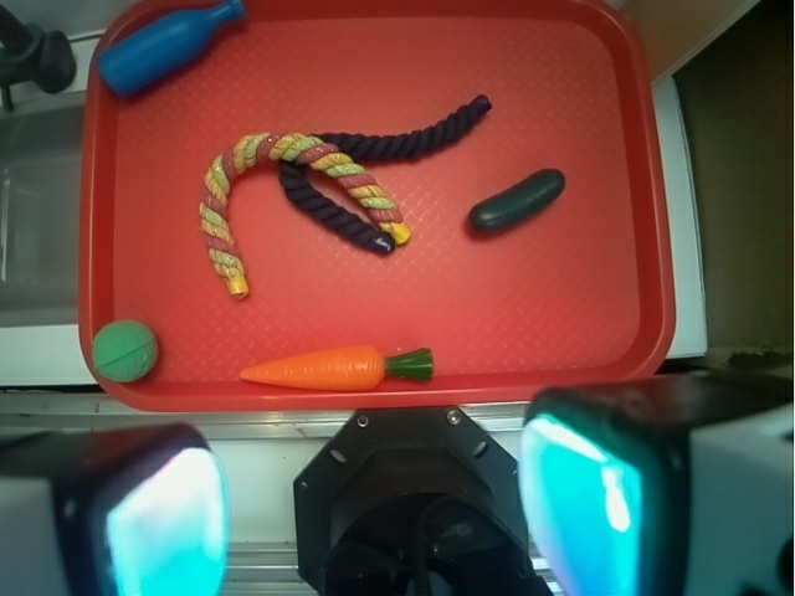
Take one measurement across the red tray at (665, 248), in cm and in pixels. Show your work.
Physical size ~ 40.6 cm
Edge pixels: (81, 206), (665, 206)
Size in the image = 665 - 81 = 584 px
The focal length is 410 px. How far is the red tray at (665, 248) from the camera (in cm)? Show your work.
Depth = focal length * physical size / size in the image = 410 * 40.6 / 584 = 28.5 cm
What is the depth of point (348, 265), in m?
0.28
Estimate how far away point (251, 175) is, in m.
0.28
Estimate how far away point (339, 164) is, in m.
0.26
